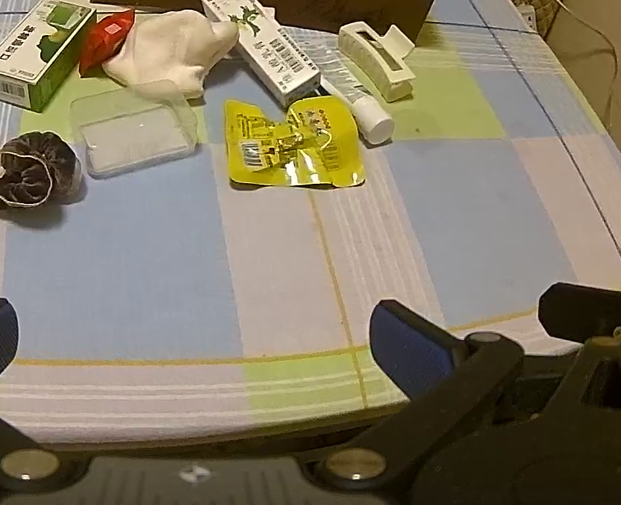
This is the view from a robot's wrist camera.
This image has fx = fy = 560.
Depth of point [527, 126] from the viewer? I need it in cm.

53.4 cm

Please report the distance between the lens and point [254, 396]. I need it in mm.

325 mm

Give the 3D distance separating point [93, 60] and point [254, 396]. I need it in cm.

29.2 cm

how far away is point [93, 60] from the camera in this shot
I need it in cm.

40.8 cm

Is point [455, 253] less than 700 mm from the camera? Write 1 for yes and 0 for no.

1

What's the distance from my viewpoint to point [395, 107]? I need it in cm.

49.3 cm

